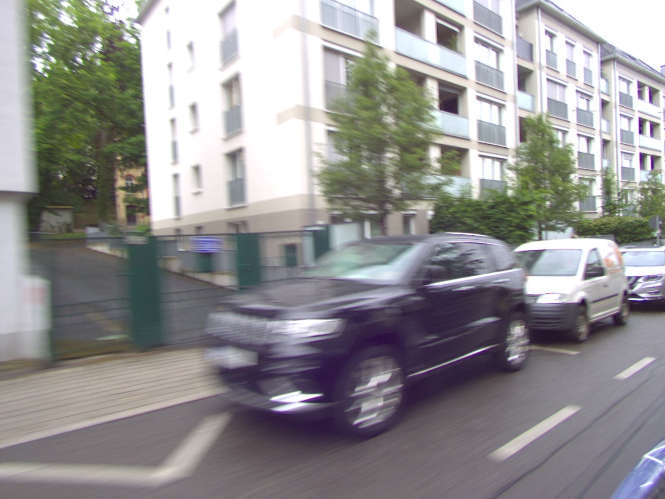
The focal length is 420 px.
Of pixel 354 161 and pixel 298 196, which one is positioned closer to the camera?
pixel 354 161

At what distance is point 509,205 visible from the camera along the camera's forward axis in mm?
14786

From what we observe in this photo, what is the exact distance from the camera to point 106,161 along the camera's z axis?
39309mm

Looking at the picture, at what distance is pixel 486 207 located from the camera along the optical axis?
1545 cm

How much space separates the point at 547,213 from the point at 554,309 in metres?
10.2

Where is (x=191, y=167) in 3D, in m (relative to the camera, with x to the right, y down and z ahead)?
(-6.81, -3.80, 20.12)

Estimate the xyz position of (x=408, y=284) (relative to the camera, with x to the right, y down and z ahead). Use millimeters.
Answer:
(728, 330, 4152)

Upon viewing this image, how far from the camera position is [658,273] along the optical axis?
1123cm

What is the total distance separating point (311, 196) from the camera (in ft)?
45.2

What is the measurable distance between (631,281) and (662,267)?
264 centimetres

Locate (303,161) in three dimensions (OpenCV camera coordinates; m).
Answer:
(-0.95, -2.76, 13.75)

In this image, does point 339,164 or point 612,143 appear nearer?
point 339,164

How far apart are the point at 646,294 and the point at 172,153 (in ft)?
68.1

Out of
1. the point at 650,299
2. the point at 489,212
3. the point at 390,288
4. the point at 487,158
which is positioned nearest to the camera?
the point at 390,288

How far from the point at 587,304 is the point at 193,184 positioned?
17286mm

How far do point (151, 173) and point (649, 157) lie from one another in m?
39.6

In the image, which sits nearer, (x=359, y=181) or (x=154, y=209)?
(x=359, y=181)

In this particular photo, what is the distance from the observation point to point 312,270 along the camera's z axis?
522cm

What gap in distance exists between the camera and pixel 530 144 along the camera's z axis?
1632 centimetres

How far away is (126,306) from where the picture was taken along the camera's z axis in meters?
6.10

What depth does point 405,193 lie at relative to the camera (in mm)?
11506

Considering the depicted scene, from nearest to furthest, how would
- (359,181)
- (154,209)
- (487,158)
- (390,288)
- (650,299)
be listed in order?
1. (390,288)
2. (359,181)
3. (650,299)
4. (487,158)
5. (154,209)

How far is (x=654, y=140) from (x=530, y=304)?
4033 centimetres
